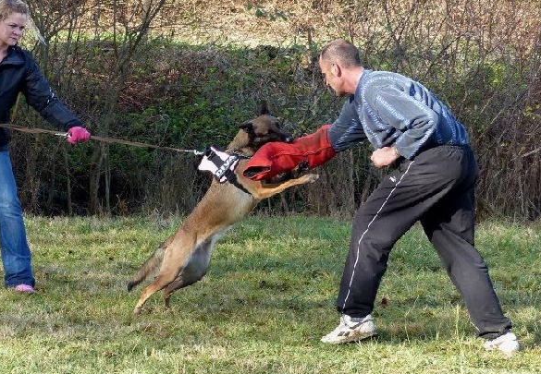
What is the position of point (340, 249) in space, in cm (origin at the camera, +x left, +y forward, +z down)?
(-68, 1832, 61)

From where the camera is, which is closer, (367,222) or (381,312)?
(367,222)

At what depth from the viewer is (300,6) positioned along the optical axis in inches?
1173

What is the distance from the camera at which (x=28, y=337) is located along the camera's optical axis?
39.2ft

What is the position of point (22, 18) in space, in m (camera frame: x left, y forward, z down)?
(1.79, 13.71, -1.22)

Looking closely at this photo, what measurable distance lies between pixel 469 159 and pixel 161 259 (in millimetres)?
3418

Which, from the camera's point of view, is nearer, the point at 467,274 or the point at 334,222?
the point at 467,274

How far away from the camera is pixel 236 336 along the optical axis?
12.4 m

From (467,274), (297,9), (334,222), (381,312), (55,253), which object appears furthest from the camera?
(297,9)

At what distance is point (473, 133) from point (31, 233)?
6.58 m

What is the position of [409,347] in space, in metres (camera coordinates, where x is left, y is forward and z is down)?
(-0.86, 11.75, 0.99)

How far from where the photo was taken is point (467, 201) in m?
11.5

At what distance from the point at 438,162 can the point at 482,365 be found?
1194mm

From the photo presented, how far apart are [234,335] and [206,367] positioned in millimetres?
1517

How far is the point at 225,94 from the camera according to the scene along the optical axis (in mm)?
26903

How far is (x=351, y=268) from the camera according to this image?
11478 millimetres

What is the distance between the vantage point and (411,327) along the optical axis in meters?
12.7

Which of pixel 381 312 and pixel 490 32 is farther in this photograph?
pixel 490 32

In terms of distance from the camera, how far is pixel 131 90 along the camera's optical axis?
26549 mm

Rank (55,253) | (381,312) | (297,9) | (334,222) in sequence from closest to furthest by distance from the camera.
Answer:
1. (381,312)
2. (55,253)
3. (334,222)
4. (297,9)

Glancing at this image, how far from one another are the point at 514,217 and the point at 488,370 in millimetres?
12590

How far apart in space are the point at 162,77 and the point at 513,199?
19.5 feet

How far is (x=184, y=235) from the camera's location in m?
13.9
